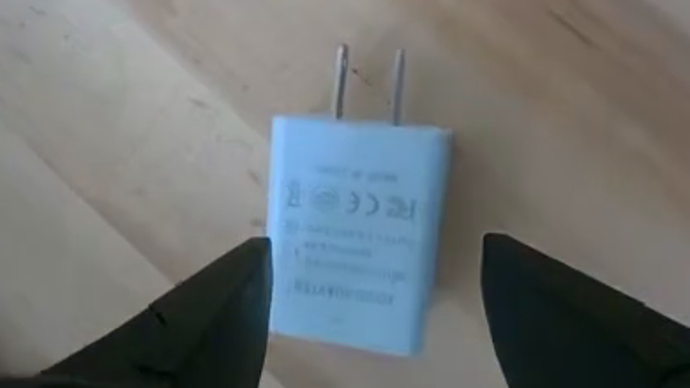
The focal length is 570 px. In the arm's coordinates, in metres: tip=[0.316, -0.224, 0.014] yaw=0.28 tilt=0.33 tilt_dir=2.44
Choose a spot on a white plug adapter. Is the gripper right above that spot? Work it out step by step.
White plug adapter: at (359, 232)
Where the gripper would land: (383, 250)
Offset right in the image ~ -0.004 m
Offset up in the image ~ 0.003 m
Image right, in the arm's axes = (cos(yaw), sin(yaw)) = (cos(0.28), sin(0.28)) = (0.961, 0.276)
Image up, in the arm's axes = (-sin(yaw), cos(yaw)) = (-0.276, 0.961)
Move = offset right * image right + offset up * image up = -0.004 * (0.961, 0.276) + 0.003 * (-0.276, 0.961) = (-0.005, 0.002) m
New position = tip + move = (0.316, -0.224) + (-0.005, 0.002) = (0.311, -0.222) m
Length of the move = sqrt((-0.005)**2 + 0.002**2) = 0.005 m
Lined up (within 0.02 m)? 0.005 < 0.02, so yes
